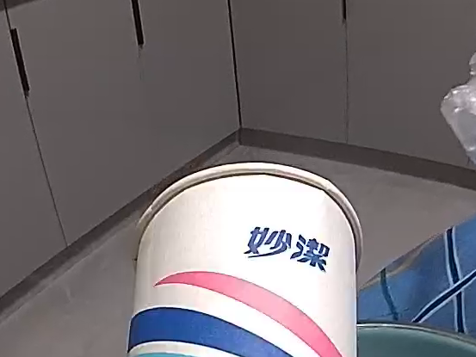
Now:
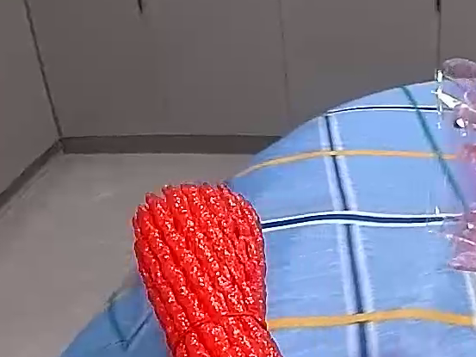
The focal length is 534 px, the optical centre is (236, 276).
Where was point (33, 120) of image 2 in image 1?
[217, 105]
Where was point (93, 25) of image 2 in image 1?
[293, 24]
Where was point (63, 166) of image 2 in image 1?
[239, 156]
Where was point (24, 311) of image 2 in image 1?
hidden
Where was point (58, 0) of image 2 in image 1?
out of view
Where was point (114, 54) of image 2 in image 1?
[309, 56]
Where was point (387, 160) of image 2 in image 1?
out of view
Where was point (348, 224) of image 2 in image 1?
out of view
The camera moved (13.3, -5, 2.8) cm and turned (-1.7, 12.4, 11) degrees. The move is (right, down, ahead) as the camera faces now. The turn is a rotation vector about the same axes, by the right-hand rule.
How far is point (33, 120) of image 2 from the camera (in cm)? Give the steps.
Same point in image 1: (217, 105)
Lens distortion: too large to triangulate
Depth by eye ~ 162.0 cm
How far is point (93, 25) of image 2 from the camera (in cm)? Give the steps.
Same point in image 1: (293, 24)
Lens distortion: too large to triangulate
Depth by eye ~ 147.0 cm
